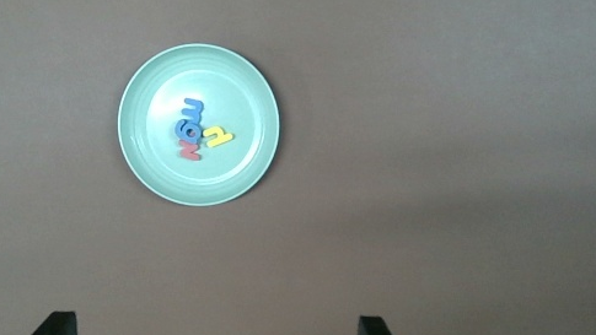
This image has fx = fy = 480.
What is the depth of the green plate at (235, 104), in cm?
59.0
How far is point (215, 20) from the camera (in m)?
0.595
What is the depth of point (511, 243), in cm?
61.4
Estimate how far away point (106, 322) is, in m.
0.642
